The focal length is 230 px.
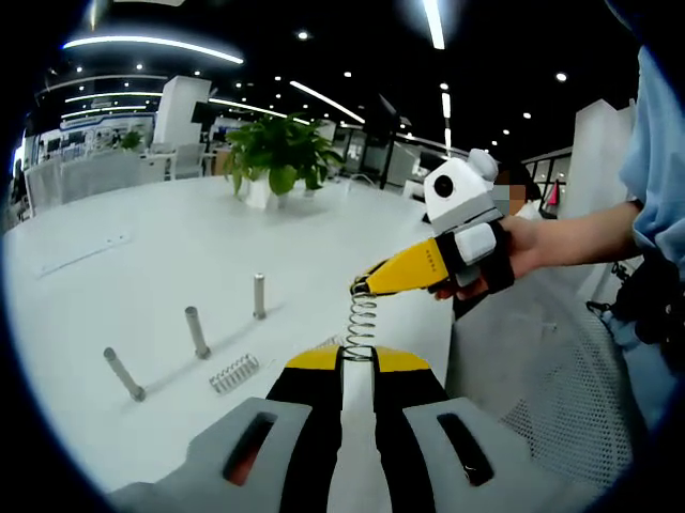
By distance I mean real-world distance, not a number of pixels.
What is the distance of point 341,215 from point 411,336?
1.798 feet

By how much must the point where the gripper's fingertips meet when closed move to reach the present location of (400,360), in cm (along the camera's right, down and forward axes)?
(1.9, -0.9, -2.4)

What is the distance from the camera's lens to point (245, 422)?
4.6 centimetres

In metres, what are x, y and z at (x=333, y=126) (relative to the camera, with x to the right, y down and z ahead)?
(-0.462, -3.172, 5.185)

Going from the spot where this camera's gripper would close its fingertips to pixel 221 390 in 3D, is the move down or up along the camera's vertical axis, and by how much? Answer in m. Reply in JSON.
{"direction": "down", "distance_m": 0.065}

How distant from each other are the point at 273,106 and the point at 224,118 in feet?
4.50

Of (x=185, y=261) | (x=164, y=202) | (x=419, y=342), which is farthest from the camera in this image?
(x=164, y=202)

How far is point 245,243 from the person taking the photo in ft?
1.37

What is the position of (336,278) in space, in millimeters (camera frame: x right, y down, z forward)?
(-25, 47, 376)

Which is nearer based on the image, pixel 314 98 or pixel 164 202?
pixel 164 202

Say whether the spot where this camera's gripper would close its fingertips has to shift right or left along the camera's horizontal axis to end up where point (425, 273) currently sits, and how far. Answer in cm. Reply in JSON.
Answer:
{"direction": "right", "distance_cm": 4.0}

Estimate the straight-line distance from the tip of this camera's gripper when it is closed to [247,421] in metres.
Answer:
0.08

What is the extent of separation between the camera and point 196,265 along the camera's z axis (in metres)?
0.30

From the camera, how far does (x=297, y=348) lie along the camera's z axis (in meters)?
0.22

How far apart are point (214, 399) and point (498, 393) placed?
270mm

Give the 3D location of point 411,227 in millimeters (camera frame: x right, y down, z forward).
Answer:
(226, -88, 832)

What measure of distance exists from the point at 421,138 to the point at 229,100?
5004 millimetres

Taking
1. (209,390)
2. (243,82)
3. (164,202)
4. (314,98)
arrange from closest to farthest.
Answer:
1. (209,390)
2. (164,202)
3. (243,82)
4. (314,98)

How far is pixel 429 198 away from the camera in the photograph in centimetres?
22.1

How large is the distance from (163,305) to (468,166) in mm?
382

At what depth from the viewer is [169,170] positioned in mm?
2106

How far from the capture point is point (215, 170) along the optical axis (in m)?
3.65

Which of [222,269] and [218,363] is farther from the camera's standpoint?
[222,269]

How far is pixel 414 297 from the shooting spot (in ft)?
1.22

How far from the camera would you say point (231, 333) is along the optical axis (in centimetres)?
21.1

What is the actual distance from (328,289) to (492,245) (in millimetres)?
254

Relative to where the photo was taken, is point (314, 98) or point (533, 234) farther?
point (314, 98)
